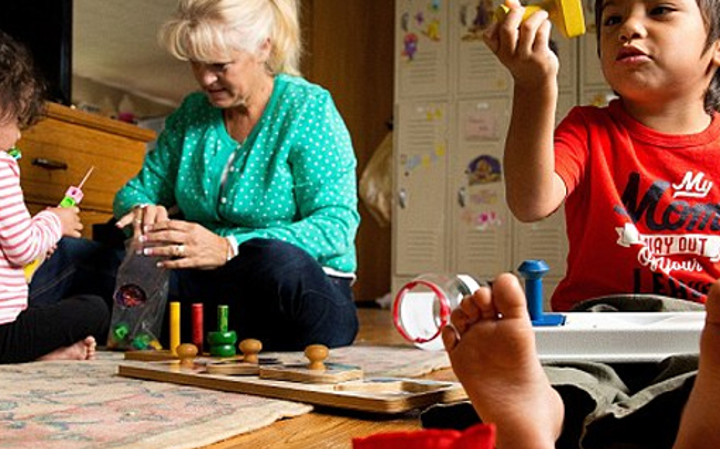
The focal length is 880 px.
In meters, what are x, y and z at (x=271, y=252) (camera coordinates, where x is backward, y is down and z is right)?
(-1.61, 0.05, -0.16)

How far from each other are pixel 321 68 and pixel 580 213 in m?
3.34

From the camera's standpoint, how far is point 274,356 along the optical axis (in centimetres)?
155

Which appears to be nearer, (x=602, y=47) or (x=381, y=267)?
(x=602, y=47)

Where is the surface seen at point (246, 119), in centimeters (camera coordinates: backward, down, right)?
(-181, -22, -23)

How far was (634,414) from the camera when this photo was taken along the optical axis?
708 mm

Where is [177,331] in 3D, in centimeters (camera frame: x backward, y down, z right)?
(-149, 18, -30)

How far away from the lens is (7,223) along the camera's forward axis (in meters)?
1.45

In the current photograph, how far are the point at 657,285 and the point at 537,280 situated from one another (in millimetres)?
194

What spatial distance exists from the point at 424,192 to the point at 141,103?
6751 mm

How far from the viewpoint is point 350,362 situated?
149 cm

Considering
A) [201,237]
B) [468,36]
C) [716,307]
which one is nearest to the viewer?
[716,307]

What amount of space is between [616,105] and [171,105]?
951 cm

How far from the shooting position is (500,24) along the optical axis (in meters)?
0.74

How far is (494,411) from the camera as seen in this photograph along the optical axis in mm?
645

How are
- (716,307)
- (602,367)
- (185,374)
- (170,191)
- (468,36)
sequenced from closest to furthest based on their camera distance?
(716,307) → (602,367) → (185,374) → (170,191) → (468,36)

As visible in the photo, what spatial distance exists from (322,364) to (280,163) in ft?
2.22

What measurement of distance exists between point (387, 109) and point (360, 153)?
0.80 feet

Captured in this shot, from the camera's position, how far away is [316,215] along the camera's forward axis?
1718 mm

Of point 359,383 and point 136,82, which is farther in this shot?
point 136,82

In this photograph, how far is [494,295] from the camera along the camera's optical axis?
62 cm

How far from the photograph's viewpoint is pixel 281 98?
179 centimetres

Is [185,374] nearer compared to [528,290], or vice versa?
[528,290]
